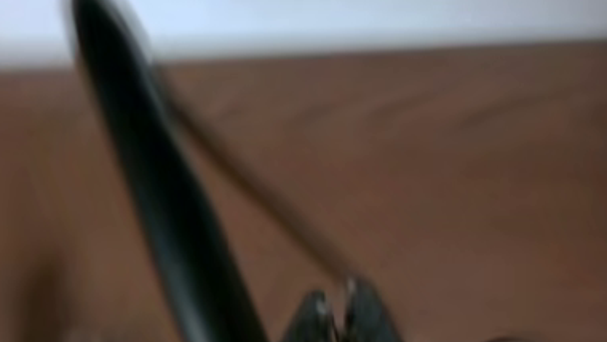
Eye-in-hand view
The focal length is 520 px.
<question>Less than 30 cm from the camera: is that where the spot at (126, 237) is?
a) No b) Yes</question>
<answer>a</answer>
<question>If I'm looking through this camera, how far away is the spot at (411, 83)?
a) 37.9 cm b) 93.3 cm c) 24.1 cm d) 59.4 cm</question>
<answer>d</answer>
<question>Next: the spot at (125, 224) or the spot at (443, 250), which is closer to the camera?
a) the spot at (125, 224) b) the spot at (443, 250)</question>
<answer>b</answer>
<question>The spot at (393, 83) — depth?
a) 149.1 cm b) 60.4 cm c) 94.9 cm</question>
<answer>b</answer>
